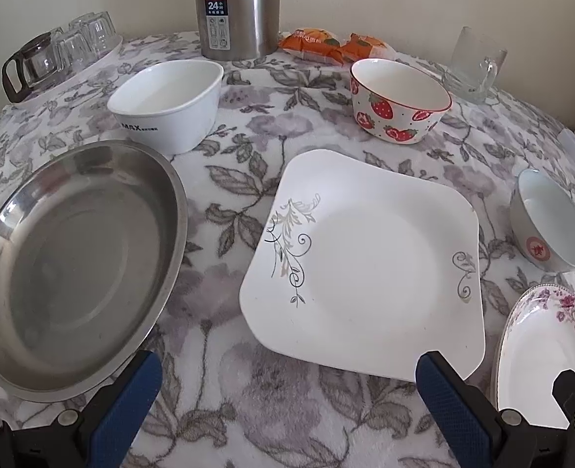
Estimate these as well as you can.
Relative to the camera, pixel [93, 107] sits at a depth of 345 millimeters.
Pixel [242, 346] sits 186 millimeters from the camera.
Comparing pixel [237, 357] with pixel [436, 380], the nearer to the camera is pixel [436, 380].
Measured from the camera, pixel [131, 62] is 425 millimeters away.
